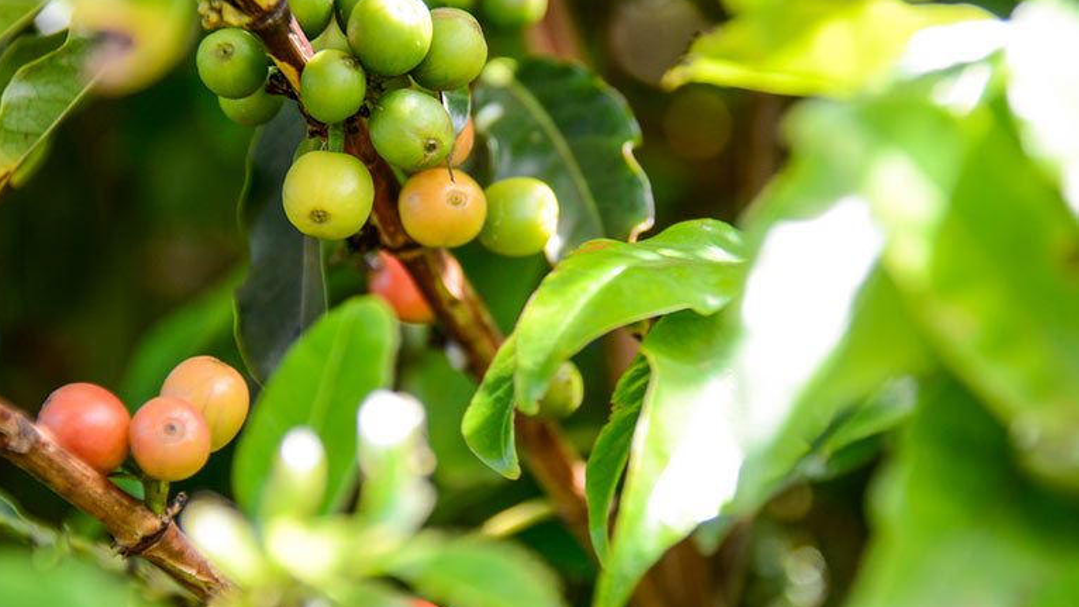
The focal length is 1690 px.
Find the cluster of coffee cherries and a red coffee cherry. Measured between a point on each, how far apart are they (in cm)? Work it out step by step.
Cluster of coffee cherries: pixel (157, 421), depth ≈ 24.8 cm
Red coffee cherry: pixel (88, 424), depth ≈ 24.8 cm
Gap in the image plane ≈ 1.0 cm
Depth gap = 24.8 - 24.8 = 0.0 cm
Distance = √(gap in the image plane² + depth gap²) = √(1.0² + 0.0²) = 1.0 cm
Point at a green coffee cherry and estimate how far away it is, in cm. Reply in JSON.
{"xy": [327, 195], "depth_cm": 25.6}
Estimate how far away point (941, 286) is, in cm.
18.2
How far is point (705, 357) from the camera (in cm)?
24.2
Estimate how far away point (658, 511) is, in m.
0.22
